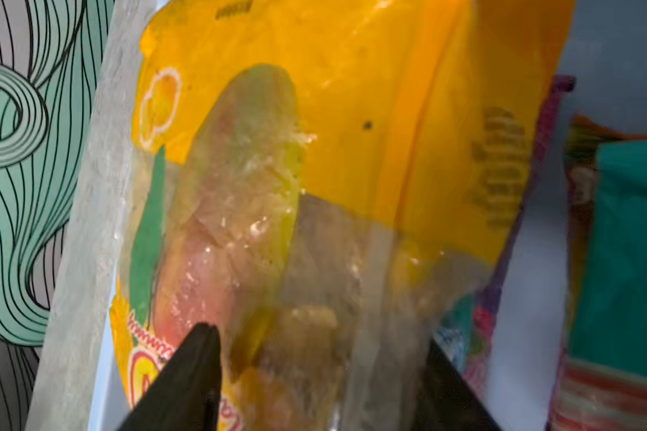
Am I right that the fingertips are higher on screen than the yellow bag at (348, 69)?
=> no
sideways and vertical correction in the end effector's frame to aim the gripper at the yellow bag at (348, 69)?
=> right 10 mm, up 73 mm
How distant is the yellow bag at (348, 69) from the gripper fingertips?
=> approximately 74 mm
